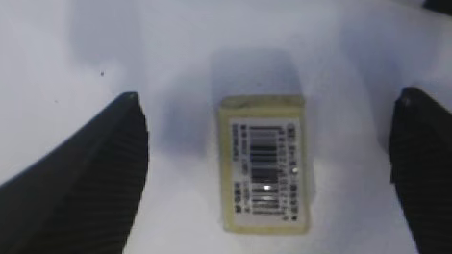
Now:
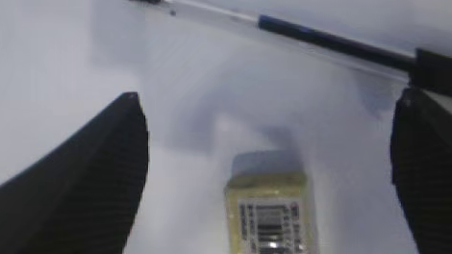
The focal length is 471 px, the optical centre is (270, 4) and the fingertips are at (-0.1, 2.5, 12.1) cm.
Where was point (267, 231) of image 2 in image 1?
[260, 151]
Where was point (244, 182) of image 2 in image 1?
[238, 102]
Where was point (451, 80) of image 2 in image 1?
out of view
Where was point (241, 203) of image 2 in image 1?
[234, 123]
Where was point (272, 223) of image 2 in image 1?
[266, 144]
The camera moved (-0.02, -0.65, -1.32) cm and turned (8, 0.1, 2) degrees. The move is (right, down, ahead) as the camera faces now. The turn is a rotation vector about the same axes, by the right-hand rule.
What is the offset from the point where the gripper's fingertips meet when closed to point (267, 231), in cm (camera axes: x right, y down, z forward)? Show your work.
Same point in image 1: (260, 151)
Lens distortion: small
Corrected for the turn = (260, 151) rotated by (-8, -0.1, -2) degrees = (265, 227)
Disparity in y = 227 − 231 = -4 px, too small to triangulate
Depth ≈ 12.5 cm
Right of the camera = (x − centre x) × depth / focal length = (267 − 270) × 12.5 / 471 = -0.1 cm
Down from the camera = (y − centre y) × depth / focal length = (231 − 4) × 12.5 / 471 = 6.0 cm
From the fingertips = (right, down, depth) − fingertips = (-0.1, 6.0, 12.5) − (-0.1, 2.5, 12.1) = (0.0, 3.5, 0.4) cm
Between the fingers? no
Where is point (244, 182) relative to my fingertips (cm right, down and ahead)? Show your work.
Same point in image 1: (238, 102)
Lens distortion: small
Corrected for the turn = (238, 102) rotated by (-8, -0.1, -2) degrees = (241, 174)
Disparity in y = 174 − 182 = -8 px, too small to triangulate
Depth ≈ 13.2 cm
Right of the camera = (x − centre x) × depth / focal length = (244 − 270) × 13.2 / 471 = -0.7 cm
Down from the camera = (y − centre y) × depth / focal length = (182 − 4) × 13.2 / 471 = 5.0 cm
From the fingertips = (right, down, depth) − fingertips = (-0.7, 5.0, 13.2) − (-0.1, 2.5, 12.1) = (-0.6, 2.5, 1.1) cm
Between the fingers? no
